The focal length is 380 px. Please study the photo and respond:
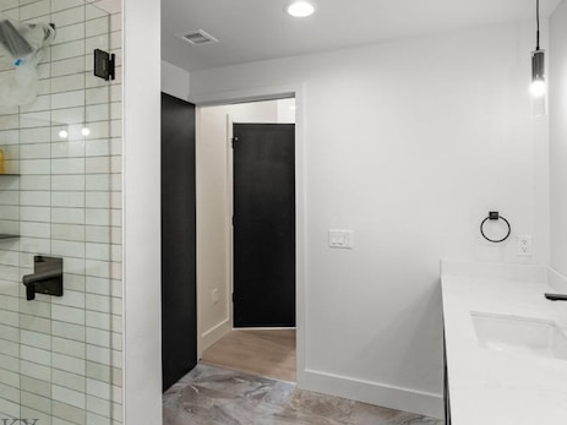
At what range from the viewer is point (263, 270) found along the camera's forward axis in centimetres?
384

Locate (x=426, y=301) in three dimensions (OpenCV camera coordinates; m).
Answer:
(0.90, 0.56, 2.39)

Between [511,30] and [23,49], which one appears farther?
[511,30]

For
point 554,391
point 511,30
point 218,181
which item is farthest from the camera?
point 218,181

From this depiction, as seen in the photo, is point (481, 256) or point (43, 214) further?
point (481, 256)

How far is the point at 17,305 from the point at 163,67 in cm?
187

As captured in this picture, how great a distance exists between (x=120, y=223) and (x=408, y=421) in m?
2.06

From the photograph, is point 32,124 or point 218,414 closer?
point 32,124

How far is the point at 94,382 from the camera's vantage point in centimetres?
153

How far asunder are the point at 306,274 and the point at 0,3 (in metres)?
2.20

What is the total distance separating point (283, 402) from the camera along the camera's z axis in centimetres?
256

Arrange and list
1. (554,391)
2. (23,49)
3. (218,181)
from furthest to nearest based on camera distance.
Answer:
(218,181) > (23,49) > (554,391)

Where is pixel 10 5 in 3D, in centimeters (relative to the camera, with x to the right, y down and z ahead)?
(-109, -83, 147)

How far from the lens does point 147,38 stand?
4.96 ft

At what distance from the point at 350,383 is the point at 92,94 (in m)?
2.32

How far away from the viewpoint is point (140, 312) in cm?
152

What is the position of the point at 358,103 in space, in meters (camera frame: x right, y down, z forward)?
(0.50, -0.73, 2.50)

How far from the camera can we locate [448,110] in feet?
7.54

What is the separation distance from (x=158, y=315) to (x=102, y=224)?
0.45 m

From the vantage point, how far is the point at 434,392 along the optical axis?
2.40m

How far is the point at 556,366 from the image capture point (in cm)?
117

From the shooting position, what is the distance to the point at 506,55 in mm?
2157

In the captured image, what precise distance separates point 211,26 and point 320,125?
944 millimetres
